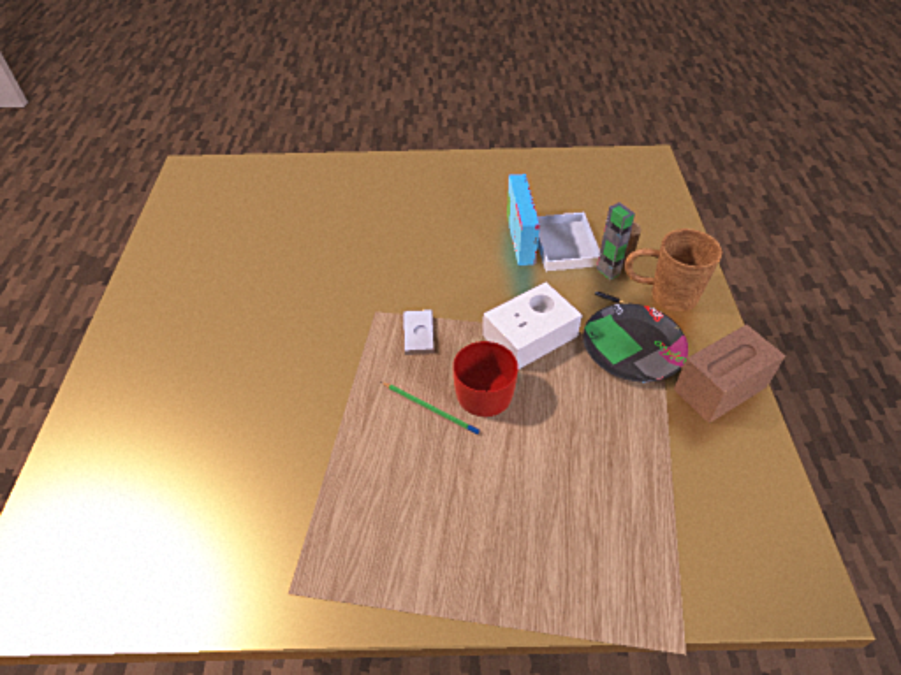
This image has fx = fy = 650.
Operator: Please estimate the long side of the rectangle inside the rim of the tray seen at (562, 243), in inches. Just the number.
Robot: 4
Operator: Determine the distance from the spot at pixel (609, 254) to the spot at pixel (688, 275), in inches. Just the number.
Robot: 5
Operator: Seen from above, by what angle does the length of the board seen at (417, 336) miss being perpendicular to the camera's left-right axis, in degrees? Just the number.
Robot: 2
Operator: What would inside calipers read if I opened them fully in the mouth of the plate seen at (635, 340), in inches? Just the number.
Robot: 5
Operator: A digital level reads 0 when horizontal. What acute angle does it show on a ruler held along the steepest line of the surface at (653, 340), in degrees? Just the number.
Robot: 0
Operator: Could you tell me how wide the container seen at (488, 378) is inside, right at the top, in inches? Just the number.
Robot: 3
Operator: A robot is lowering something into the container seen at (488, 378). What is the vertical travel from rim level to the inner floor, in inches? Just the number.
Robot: 2
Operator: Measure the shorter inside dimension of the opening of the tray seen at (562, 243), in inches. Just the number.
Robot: 3
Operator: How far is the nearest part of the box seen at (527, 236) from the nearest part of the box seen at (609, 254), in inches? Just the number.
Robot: 3
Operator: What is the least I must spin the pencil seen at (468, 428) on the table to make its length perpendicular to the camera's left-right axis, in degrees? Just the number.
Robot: 57
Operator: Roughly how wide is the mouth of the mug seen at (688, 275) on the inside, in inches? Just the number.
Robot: 3
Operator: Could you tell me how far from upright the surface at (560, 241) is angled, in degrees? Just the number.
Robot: 90
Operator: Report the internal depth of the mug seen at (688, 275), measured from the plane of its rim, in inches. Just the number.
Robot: 3
